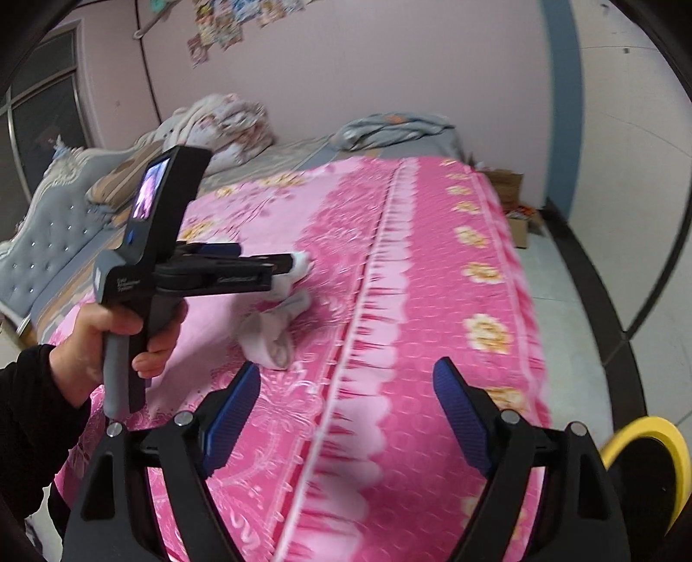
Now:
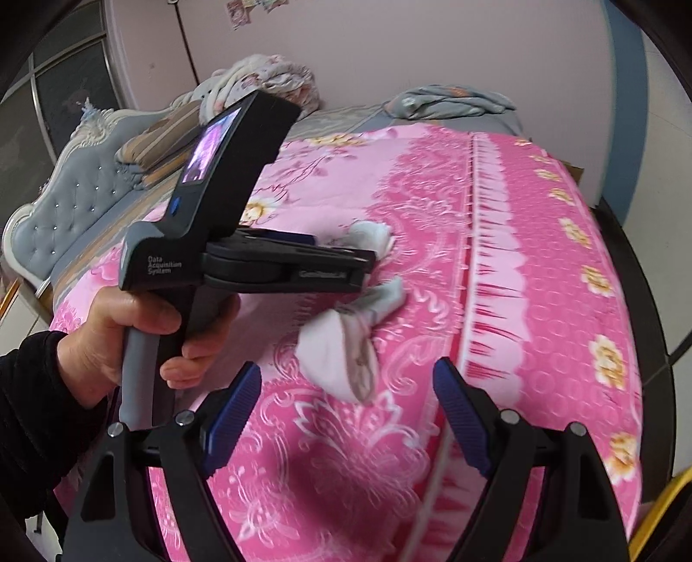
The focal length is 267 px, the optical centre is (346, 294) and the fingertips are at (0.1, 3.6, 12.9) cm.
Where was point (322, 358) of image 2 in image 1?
[252, 343]
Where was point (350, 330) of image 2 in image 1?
[271, 324]
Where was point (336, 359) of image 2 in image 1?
[260, 342]
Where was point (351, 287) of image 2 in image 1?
[261, 287]
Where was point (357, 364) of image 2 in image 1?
[276, 344]
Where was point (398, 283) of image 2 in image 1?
[308, 292]
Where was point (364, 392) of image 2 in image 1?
[281, 362]
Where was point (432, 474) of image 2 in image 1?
[325, 410]
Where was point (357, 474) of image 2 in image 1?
[278, 413]
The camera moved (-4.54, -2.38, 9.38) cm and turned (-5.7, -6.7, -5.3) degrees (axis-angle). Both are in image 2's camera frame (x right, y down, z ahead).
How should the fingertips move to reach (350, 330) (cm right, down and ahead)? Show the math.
In image 1: (271, 324)
Lens distortion: too large to triangulate
Depth by eye ≈ 14.6 cm
Right of the camera = (x - centre x) · depth / focal length = (350 - 346) · 14.6 / 267 = 0.2 cm
Down from the camera = (y - centre y) · depth / focal length = (330 - 294) · 14.6 / 267 = 2.0 cm
Offset = (right, down, depth) - fingertips = (0.2, 2.0, 14.6) - (0.1, 3.6, 12.9) = (0.1, -1.6, 1.7) cm
Between the fingers? no
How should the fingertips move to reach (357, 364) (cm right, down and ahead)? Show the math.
In image 1: (276, 344)
Lens distortion: small
With the camera's turn undone = (276, 344) rotated by (5.7, 6.7, 5.3) degrees = (306, 311)
Shift in y = 311 - 364 = -53 px
Pixels from centre = 311 - 294 = 17 px
Depth = (focal length · move down - pixels from centre · move ahead) / shift = (267 · (-2.38) - 17 · 9.38) / (-53) = (-635.46 - 159.46) / (-53) = -794.92 / (-53) = 15.0 cm
Right of the camera = (x - centre x) · depth / focal length = (357 - 346) · 15.0 / 267 = 0.6 cm
Down from the camera = (y - centre y) · depth / focal length = (364 - 294) · 15.0 / 267 = 3.9 cm
Offset = (right, down, depth) - fingertips = (0.6, 3.9, 15.0) - (0.1, 3.6, 12.9) = (0.5, 0.3, 2.1) cm
Between the fingers? no
